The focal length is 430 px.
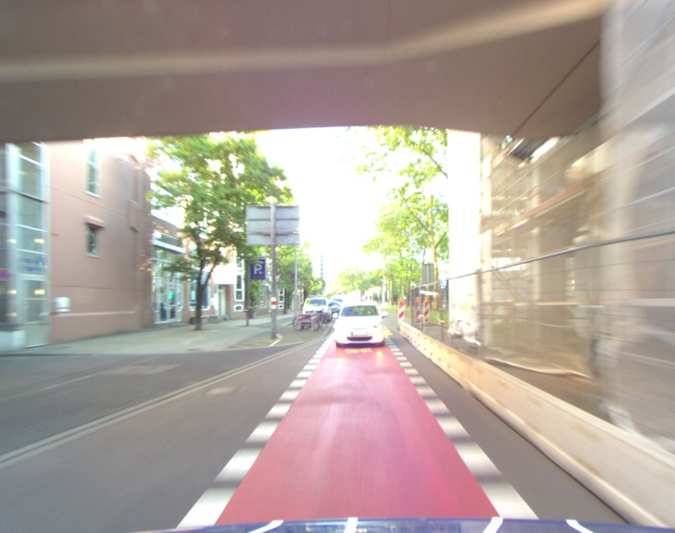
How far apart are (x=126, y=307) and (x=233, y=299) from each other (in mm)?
14594

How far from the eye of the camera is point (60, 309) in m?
16.0

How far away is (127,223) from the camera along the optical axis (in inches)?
829

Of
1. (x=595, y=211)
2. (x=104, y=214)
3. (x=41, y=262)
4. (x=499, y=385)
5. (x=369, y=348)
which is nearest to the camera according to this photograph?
(x=499, y=385)

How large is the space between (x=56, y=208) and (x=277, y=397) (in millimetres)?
13423

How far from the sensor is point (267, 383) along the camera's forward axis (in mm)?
8784

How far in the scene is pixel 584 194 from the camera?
7.45 m

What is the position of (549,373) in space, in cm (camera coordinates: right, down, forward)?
(409, 205, 791)

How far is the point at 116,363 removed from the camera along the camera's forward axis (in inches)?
477

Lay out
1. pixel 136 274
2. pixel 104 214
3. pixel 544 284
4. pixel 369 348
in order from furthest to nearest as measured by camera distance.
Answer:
pixel 136 274
pixel 104 214
pixel 369 348
pixel 544 284

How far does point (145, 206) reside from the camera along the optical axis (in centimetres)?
2256

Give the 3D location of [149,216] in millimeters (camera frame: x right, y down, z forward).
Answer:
(-9743, -2494, 22978)

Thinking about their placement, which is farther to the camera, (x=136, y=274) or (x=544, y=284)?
(x=136, y=274)

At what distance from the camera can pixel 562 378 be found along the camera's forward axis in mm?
7832

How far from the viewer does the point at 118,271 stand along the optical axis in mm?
20001

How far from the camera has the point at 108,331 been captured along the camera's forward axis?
18.8 metres

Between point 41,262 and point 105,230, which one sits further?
point 105,230

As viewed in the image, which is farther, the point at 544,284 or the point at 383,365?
the point at 544,284

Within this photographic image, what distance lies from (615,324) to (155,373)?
987 cm

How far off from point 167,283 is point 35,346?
1037cm

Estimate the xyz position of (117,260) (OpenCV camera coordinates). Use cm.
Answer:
(-998, -22, 1997)

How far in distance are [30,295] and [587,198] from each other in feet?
63.6

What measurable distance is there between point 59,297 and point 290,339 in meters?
8.64
